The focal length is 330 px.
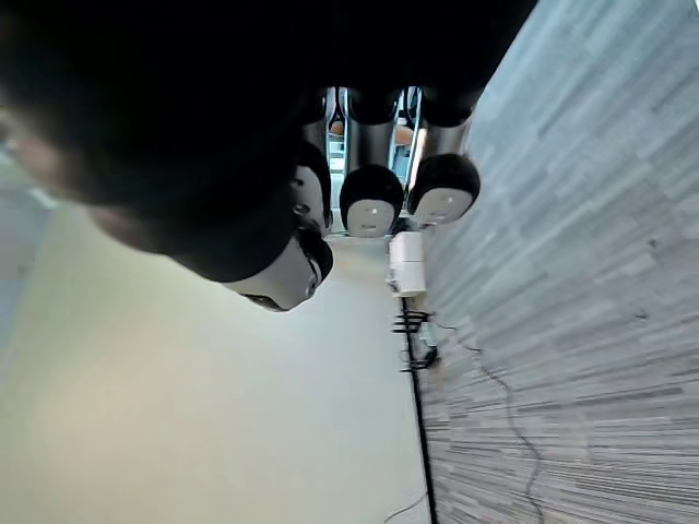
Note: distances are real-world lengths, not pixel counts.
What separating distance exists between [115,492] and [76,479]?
0.235 metres

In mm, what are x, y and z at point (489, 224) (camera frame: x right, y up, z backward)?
(700, 236, -1551)

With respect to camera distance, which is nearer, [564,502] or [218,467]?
[564,502]

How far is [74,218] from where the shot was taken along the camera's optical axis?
2494 millimetres

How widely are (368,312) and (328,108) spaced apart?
258.6cm

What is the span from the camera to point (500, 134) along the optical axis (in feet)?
4.714

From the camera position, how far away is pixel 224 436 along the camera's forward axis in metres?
2.148

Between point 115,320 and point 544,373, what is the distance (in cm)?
253.8

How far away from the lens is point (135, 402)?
2111 mm

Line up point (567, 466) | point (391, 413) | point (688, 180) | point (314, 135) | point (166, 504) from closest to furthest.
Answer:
point (314, 135) < point (688, 180) < point (567, 466) < point (166, 504) < point (391, 413)

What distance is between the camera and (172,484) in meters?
1.991

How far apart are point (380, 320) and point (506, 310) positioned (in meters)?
1.353

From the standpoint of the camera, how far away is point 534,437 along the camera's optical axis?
1.286 metres

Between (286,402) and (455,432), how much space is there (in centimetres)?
112.6

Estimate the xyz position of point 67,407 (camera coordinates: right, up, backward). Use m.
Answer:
(-1.698, -0.828, -2.025)

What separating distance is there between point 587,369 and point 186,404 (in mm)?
2196

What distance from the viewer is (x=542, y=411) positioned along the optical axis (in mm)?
1238

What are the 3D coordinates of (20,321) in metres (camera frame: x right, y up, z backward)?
(-2.124, -0.312, -2.153)

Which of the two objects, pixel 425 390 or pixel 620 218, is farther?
pixel 425 390

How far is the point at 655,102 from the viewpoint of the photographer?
0.769 meters

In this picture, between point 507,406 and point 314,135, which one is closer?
point 314,135

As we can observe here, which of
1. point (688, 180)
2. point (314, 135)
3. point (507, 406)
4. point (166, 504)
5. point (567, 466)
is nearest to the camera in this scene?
point (314, 135)

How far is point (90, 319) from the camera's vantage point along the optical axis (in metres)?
2.243
